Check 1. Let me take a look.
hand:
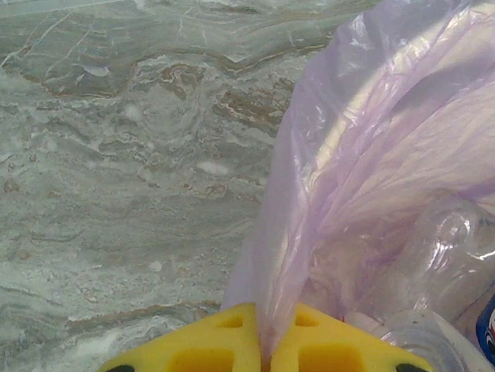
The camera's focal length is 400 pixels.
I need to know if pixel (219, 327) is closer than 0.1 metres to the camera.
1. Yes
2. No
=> 1
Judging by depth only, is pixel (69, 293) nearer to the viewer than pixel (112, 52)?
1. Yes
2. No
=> 1
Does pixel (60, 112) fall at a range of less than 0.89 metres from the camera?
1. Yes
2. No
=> 1
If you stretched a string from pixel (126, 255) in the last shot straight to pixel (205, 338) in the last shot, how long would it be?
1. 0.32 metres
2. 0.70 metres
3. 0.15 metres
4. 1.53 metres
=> 1
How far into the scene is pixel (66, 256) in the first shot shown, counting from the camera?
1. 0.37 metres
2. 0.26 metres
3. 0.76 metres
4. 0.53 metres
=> 1
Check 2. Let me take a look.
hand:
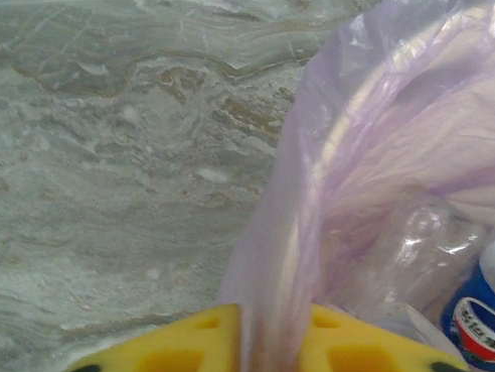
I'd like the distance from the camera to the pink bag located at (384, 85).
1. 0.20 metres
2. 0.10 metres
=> 2
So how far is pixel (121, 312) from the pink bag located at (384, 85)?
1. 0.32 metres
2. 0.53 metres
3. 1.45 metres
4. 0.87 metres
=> 1
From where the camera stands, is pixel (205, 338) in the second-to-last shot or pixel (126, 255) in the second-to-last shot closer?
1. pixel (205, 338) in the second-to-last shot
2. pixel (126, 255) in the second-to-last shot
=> 1
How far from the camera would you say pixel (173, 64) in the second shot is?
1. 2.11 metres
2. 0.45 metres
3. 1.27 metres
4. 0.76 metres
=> 2
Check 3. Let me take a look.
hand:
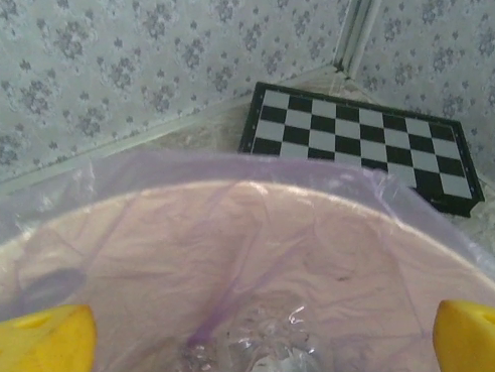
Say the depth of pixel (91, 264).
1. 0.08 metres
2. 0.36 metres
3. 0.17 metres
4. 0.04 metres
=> 3
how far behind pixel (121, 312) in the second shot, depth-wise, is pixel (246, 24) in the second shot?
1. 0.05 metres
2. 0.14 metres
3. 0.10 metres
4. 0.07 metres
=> 2
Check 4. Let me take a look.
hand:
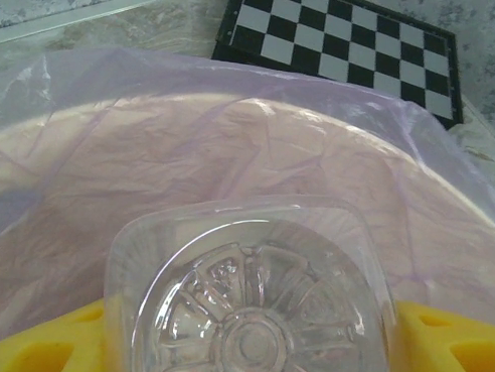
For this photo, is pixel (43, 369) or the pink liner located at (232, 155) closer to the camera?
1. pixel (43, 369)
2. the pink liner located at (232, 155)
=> 1
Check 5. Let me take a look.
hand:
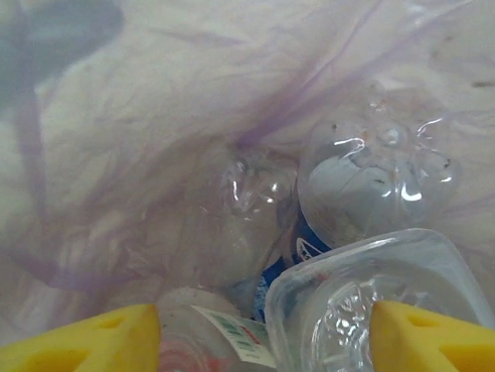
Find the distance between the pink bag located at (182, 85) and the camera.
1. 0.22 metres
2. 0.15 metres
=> 2
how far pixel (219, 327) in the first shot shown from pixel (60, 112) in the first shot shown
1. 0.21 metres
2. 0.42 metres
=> 2
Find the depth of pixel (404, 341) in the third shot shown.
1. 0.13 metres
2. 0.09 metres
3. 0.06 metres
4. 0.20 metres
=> 4
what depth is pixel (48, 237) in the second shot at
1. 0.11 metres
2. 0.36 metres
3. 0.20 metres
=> 2
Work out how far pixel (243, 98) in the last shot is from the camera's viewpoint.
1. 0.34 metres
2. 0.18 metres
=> 2
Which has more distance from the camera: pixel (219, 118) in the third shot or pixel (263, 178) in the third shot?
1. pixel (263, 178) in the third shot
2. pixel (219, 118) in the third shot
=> 2
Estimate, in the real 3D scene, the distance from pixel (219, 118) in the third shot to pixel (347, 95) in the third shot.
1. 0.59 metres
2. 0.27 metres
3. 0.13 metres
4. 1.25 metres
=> 2
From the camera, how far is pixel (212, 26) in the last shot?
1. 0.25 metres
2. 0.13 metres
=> 2
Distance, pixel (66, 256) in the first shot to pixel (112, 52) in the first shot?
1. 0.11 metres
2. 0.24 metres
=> 2
